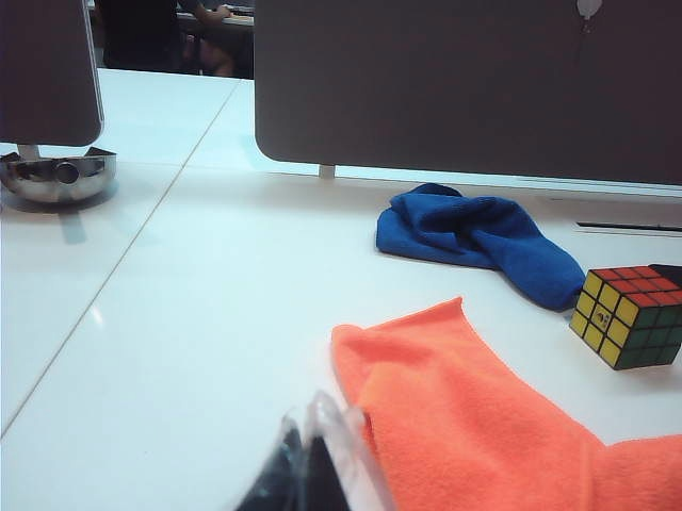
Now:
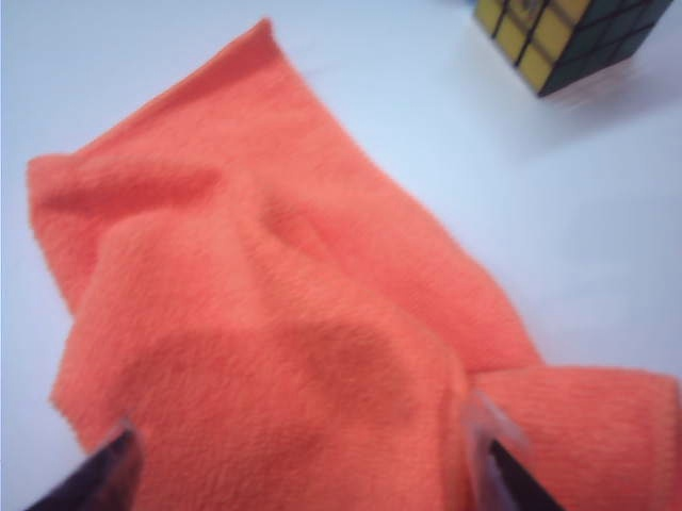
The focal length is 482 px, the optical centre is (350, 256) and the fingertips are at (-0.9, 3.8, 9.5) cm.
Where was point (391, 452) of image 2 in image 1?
[547, 469]
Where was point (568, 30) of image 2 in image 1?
[626, 330]
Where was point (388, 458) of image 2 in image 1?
[546, 468]
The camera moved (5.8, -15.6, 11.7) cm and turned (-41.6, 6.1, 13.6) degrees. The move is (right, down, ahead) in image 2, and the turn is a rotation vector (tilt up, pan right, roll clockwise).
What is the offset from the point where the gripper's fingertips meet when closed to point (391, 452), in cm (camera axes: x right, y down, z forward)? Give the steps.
Match in image 1: (547, 469)
Lens distortion: small
Corrected for the turn = (547, 469) rotated by (41.6, -6.1, -13.6) degrees = (486, 59)
Disparity in y = 59 − 452 = -393 px
Pixels from centre = 59 − 256 = -197 px
Depth = (focal length × move down − pixels from centre × move ahead) / disparity = (482 × (-15.6) − (-197) × 11.7) / (-393) = (-7519.2 − (-2304.9)) / (-393) = -5214.3 / (-393) = 13.3 cm
Right of the camera = (x − centre x) × depth / focal length = (391 − 350) × 13.3 / 482 = 1.1 cm
Down from the camera = (y − centre y) × depth / focal length = (452 − 256) × 13.3 / 482 = 5.4 cm
Offset = (right, down, depth) − fingertips = (1.1, 5.4, 13.3) − (-0.9, 3.8, 9.5) = (2.0, 1.6, 3.8) cm
Between the fingers? no
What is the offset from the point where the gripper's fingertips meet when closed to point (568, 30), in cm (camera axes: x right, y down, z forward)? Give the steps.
Match in image 1: (626, 330)
Lens distortion: small
Corrected for the turn = (626, 330) rotated by (41.6, -6.1, -13.6) degrees = (577, -126)
Disparity in y = -126 − 30 = -156 px
Pixels from centre = -126 − 256 = -382 px
Depth = (focal length × move down − pixels from centre × move ahead) / disparity = (482 × (-15.6) − (-382) × 11.7) / (-156) = (-7519.2 − (-4469.4)) / (-156) = -3049.8 / (-156) = 19.6 cm
Right of the camera = (x − centre x) × depth / focal length = (568 − 350) × 19.6 / 482 = 8.9 cm
Down from the camera = (y − centre y) × depth / focal length = (30 − 256) × 19.6 / 482 = -9.2 cm
Offset = (right, down, depth) − fingertips = (8.9, -9.2, 19.6) − (-0.9, 3.8, 9.5) = (9.8, -13.0, 10.1) cm
Between the fingers? no
